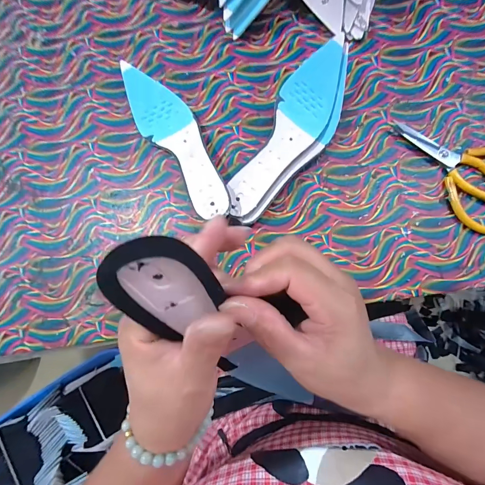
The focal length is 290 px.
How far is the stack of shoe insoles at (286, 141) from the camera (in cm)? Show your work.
Opposite edges: (344, 38), (241, 223)
Actual span ≈ 26.6 cm
Apparent span = √((344 − 241)² + (223 − 38)²) = 212 px
Distance = focal length × actual span ÷ apparent span = 290 × 26.6 ÷ 212 = 36.4 cm
